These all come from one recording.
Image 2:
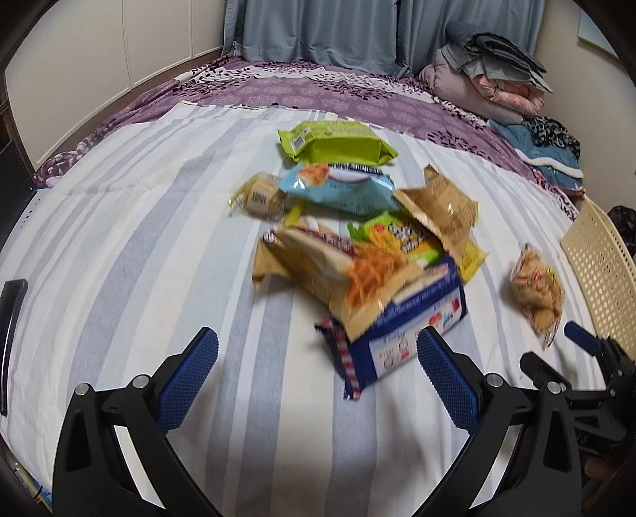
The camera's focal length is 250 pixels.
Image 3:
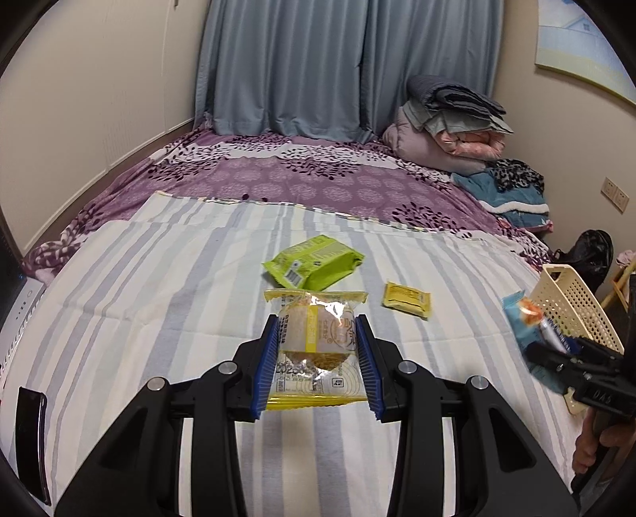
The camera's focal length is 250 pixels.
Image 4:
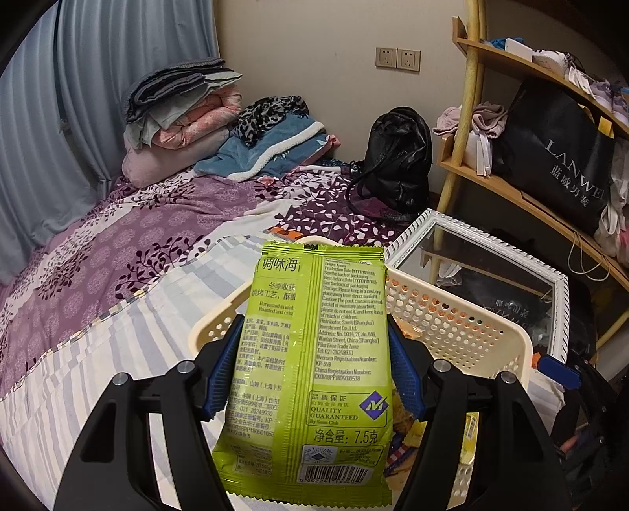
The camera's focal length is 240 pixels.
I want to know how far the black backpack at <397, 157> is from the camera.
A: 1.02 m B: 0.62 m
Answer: B: 0.62 m
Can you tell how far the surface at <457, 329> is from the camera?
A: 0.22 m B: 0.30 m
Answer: A: 0.22 m
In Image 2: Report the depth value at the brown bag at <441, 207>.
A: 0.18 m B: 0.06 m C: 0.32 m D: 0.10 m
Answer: A: 0.18 m
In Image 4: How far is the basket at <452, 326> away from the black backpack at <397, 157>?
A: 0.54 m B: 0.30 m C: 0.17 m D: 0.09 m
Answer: A: 0.54 m
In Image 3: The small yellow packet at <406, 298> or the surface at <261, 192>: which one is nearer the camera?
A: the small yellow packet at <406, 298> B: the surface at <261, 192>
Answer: A: the small yellow packet at <406, 298>
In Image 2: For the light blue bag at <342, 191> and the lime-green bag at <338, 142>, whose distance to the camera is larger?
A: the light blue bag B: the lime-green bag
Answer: B: the lime-green bag
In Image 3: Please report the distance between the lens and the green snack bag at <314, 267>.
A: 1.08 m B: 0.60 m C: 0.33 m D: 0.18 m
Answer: C: 0.33 m
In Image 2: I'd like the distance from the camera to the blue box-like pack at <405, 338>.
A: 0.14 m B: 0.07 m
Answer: A: 0.14 m
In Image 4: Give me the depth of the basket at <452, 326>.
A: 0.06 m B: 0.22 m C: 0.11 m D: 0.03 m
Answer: B: 0.22 m
